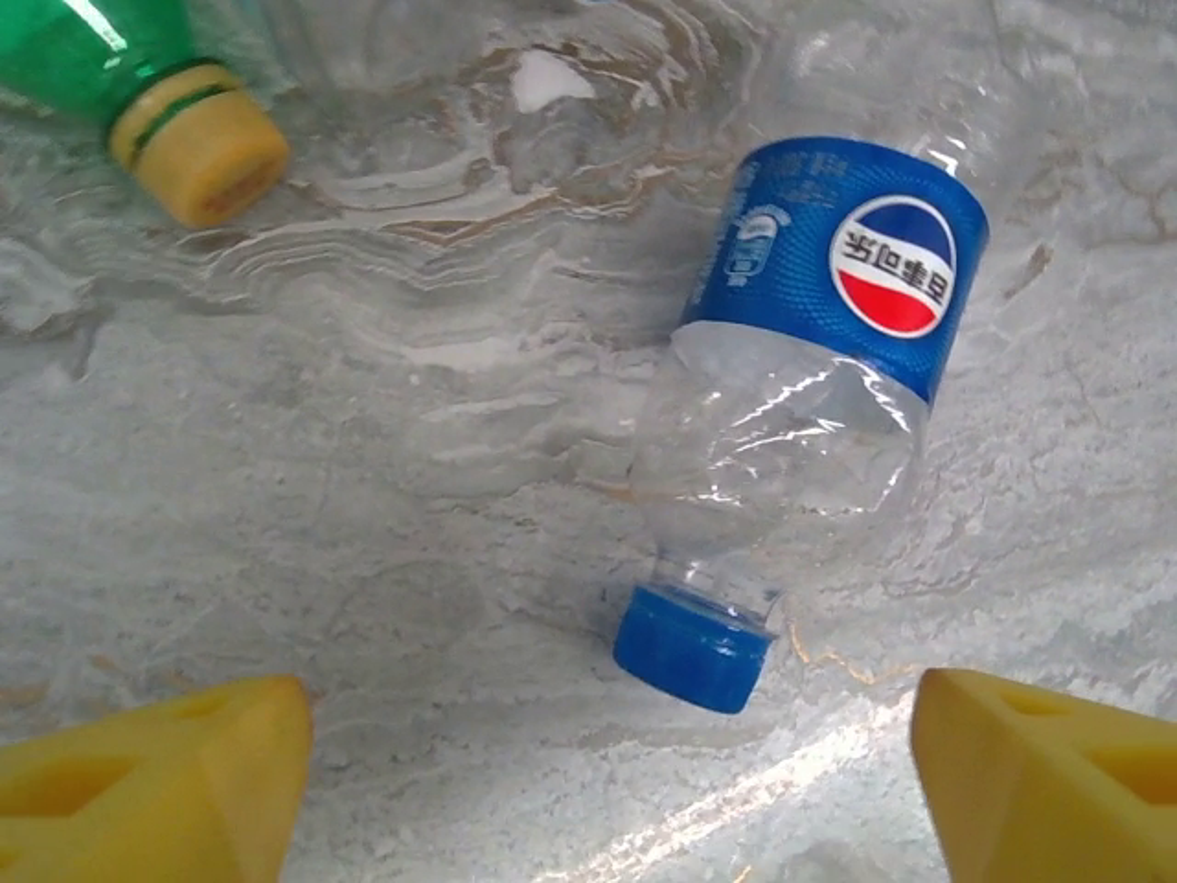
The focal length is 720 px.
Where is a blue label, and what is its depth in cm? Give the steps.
Position in the image: (852, 243)
Edges: (724, 215), (965, 295)
Apparent size = √((965 - 724)² + (295 - 215)²) = 254 px
True size ≈ 5.0 cm
Depth = focal length × true size / apparent size = 720 × 5.0 / 254 = 14.2 cm
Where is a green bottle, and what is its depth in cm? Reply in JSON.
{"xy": [116, 65], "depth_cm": 14.2}
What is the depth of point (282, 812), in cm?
8.7
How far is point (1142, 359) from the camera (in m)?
0.21
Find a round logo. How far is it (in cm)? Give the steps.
Position in the image: (892, 249)
Edges: (892, 197), (892, 335)
Apparent size = 335 - 197 = 138 px
True size ≈ 2.6 cm
Depth = focal length × true size / apparent size = 720 × 2.6 / 138 = 13.6 cm
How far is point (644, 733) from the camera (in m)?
0.17
